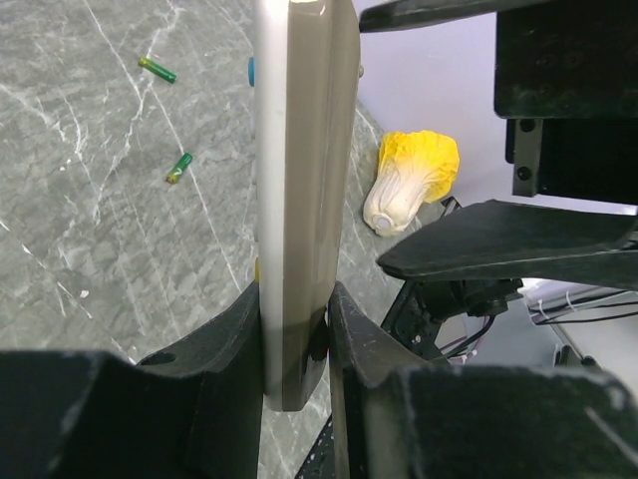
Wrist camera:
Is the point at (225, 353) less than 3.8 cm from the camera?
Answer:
no
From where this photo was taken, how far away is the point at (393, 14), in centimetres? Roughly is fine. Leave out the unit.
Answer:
9
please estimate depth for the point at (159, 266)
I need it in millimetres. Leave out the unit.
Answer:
374
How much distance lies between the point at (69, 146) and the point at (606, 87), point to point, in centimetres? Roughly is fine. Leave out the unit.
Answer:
41
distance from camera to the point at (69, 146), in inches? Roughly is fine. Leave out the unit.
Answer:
14
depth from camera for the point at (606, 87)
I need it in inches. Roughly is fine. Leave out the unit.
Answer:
5
